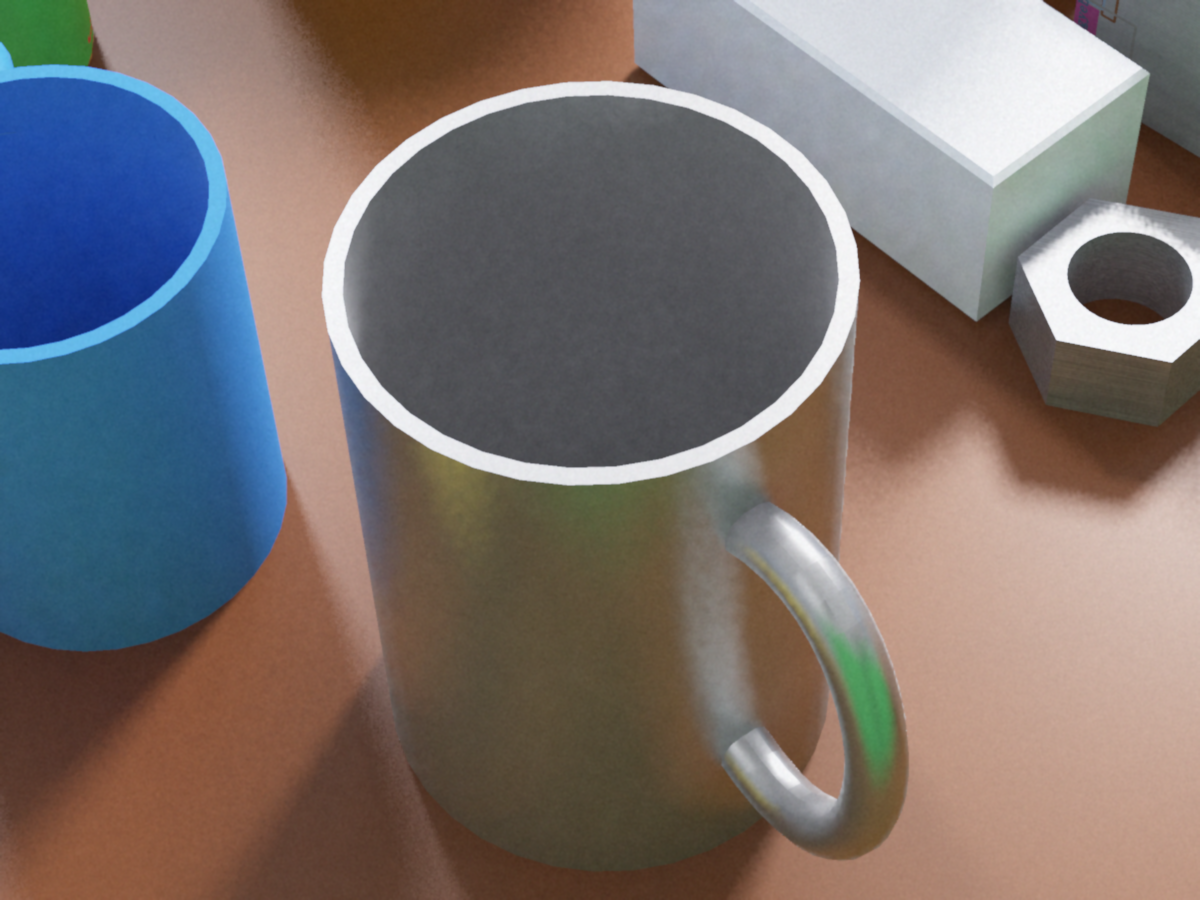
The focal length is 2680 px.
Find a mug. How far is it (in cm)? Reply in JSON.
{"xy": [632, 586], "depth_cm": 40.2}
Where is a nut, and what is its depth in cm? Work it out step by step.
Position in the image: (1099, 349)
Opposite edges: (1095, 414), (1125, 204)
Size in pixels = √((1125 − 1095)² + (414 − 204)²) = 212 px
Real size ≈ 4.4 cm
Depth = focal length × real size / size in pixels = 2680 × 4.4 / 212 = 55.6 cm
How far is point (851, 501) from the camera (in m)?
0.519
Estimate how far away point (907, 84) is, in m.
0.529
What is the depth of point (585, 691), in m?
0.425
